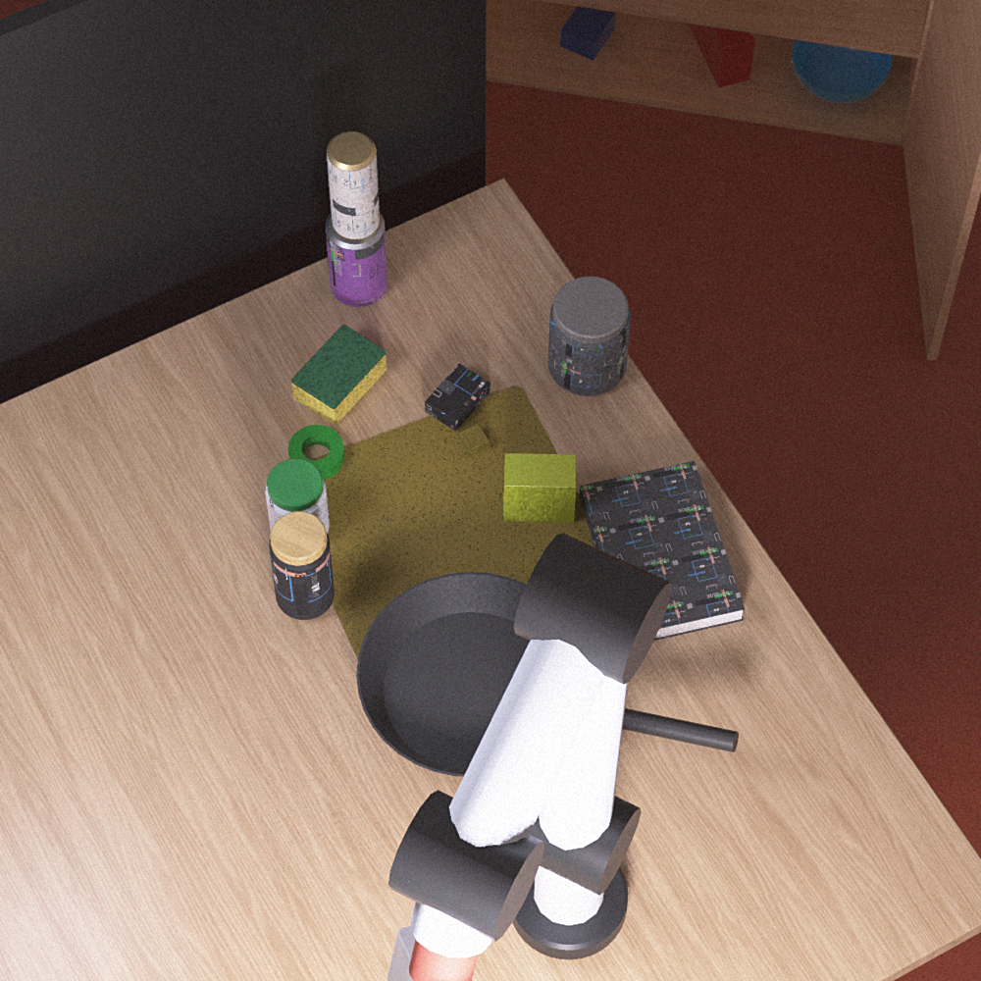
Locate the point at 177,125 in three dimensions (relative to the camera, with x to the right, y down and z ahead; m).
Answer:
(-0.339, -0.395, 2.958)

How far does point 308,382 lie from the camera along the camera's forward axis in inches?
120.11

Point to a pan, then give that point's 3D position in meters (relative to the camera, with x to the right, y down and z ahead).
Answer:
[462,672], at (-0.030, 0.193, 2.907)

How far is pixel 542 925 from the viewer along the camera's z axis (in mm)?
2730

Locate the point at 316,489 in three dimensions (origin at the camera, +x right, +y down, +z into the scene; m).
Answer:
(-0.185, -0.002, 2.911)

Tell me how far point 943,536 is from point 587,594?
5.893 feet

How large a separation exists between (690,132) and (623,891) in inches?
71.02

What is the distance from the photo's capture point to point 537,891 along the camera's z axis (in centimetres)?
271.5

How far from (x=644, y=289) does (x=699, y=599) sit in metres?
1.26

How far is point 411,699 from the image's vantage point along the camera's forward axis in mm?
2890

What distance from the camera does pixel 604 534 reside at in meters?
2.97

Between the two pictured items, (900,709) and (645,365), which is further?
(645,365)

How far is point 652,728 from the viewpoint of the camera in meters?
2.82

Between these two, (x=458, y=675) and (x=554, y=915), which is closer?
(x=554, y=915)

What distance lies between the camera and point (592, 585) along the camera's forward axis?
2.20 meters

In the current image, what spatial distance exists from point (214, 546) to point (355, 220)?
1.283ft

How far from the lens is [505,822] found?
2.24 metres

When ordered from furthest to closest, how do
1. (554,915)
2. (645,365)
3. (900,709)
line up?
(645,365), (900,709), (554,915)
